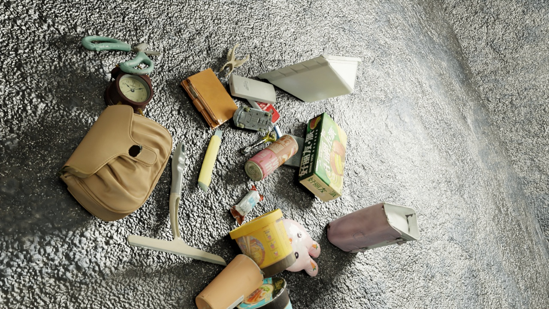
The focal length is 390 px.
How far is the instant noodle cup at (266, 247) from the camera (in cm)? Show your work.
Edge pixels: (253, 219), (280, 272)
True span parallel to the image plane ≈ 12.6 cm
Span in the image = √((280 - 253)² + (272 - 219)²) = 59 px
Depth = focal length × true span / span in the image = 390 × 12.6 / 59 = 83.3 cm
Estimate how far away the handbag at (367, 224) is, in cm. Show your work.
Edge pixels: (326, 236), (416, 218)
True span parallel to the image plane ≈ 23.9 cm
Span in the image = √((416 - 326)² + (236 - 218)²) = 92 px
Depth = focal length × true span / span in the image = 390 × 23.9 / 92 = 101.3 cm
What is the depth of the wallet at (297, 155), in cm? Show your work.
Edge pixels: (298, 136), (291, 166)
True span parallel to the image plane ≈ 8.4 cm
Span in the image = √((298 - 291)² + (166 - 136)²) = 31 px
Depth = focal length × true span / span in the image = 390 × 8.4 / 31 = 105.7 cm
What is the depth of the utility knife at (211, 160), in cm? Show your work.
Edge pixels: (217, 129), (202, 189)
True span parallel to the image plane ≈ 13.8 cm
Span in the image = √((217 - 202)² + (189 - 129)²) = 62 px
Depth = focal length × true span / span in the image = 390 × 13.8 / 62 = 86.8 cm
